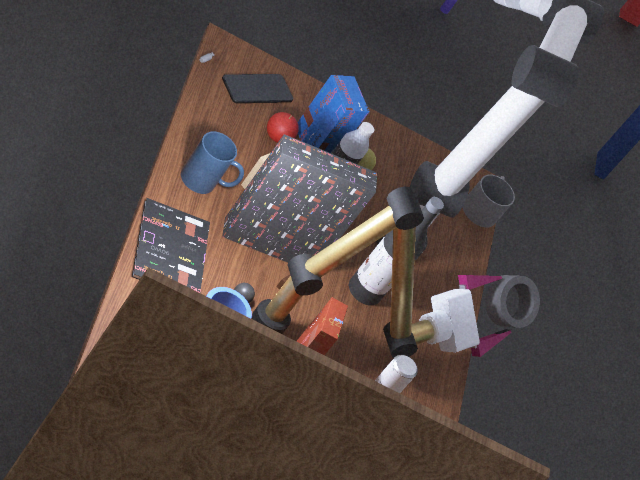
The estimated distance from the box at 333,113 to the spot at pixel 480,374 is 1.11 meters.
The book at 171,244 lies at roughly 3.82 meters from the camera.
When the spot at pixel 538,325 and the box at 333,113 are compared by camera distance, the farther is the spot at pixel 538,325.
